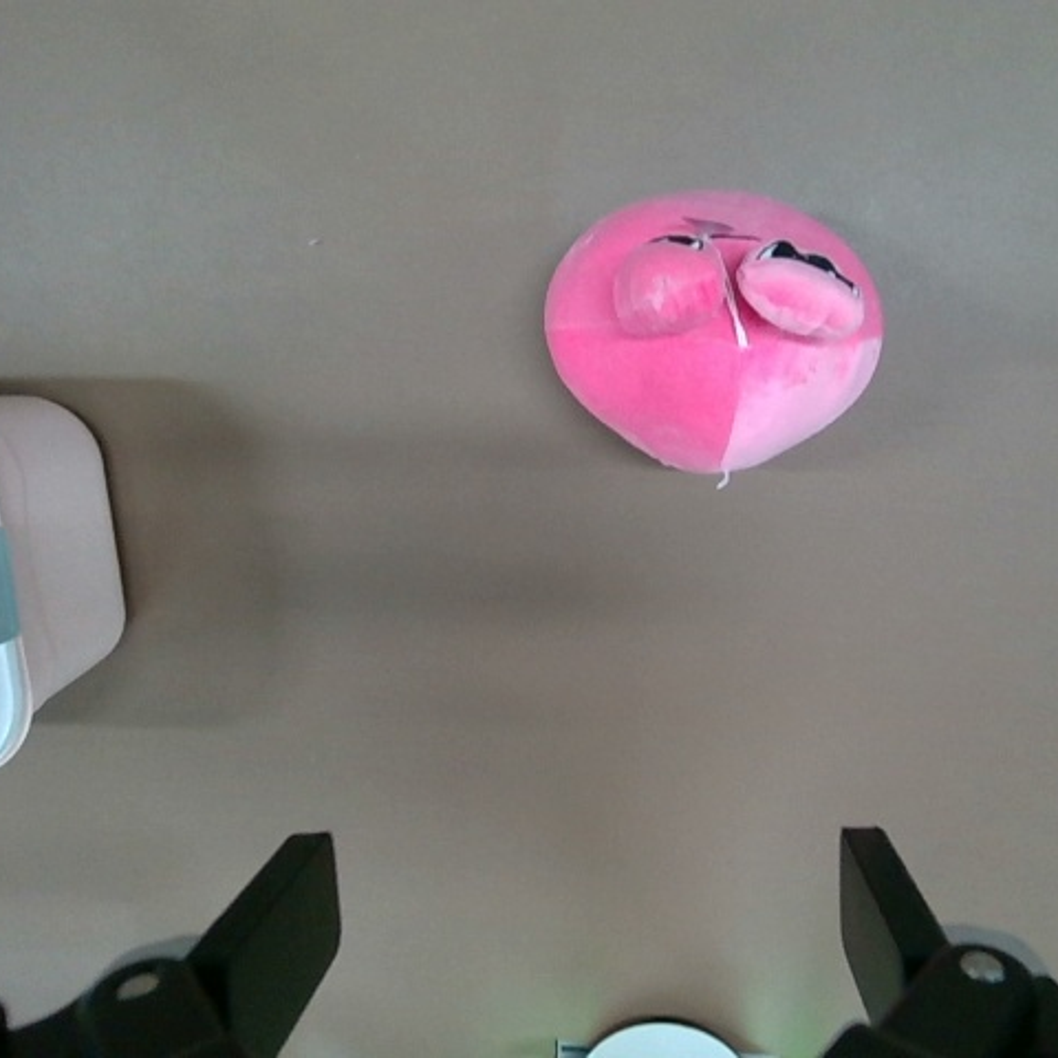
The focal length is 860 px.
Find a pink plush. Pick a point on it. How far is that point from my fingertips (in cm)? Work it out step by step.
Where the fingertips would meet: at (590, 842), depth ≈ 16.4 cm
Pink plush: at (713, 320), depth ≈ 38.9 cm
Ahead = object depth - fingertip depth = 38.9 - 16.4 = 22.5 cm
Right of the fingertips ≈ 4.1 cm
Down from the fingertips ≈ -15.6 cm
Distance = √(ahead² + right² + down²) = √(22.5² + 4.1² + (-15.6)²) = 27.7 cm
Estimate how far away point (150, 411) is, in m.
0.584
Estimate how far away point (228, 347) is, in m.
0.570
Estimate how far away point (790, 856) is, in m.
0.641
